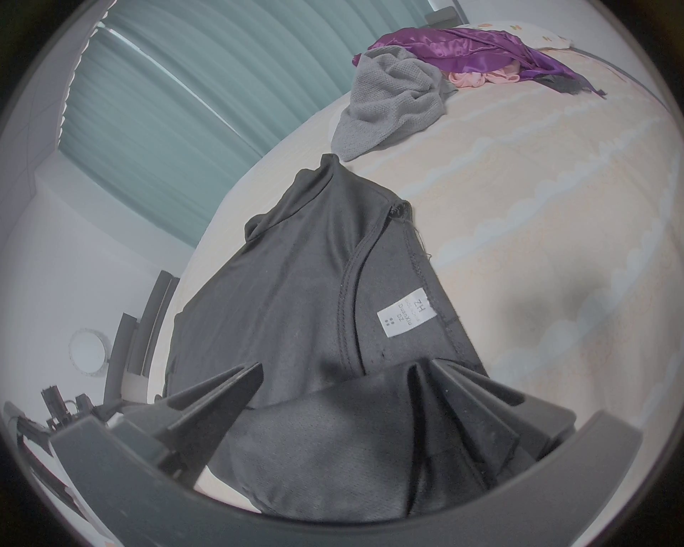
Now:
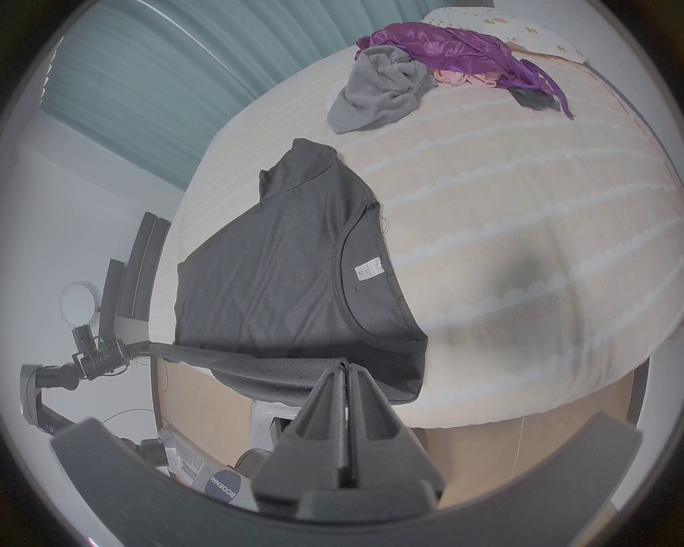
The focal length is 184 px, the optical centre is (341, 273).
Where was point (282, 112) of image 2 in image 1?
[283, 161]
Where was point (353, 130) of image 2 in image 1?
[369, 151]
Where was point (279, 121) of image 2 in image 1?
[280, 169]
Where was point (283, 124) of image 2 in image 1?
[283, 171]
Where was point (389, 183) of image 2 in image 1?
[452, 207]
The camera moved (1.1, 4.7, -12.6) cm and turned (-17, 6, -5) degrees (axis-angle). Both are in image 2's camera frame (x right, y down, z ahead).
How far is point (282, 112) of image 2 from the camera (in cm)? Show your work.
Same point in image 1: (283, 161)
Lens distortion: too large to triangulate
Depth by eye ≈ 50.2 cm
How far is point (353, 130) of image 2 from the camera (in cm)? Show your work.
Same point in image 1: (369, 151)
Lens distortion: too large to triangulate
Depth by eye ≈ 29.6 cm
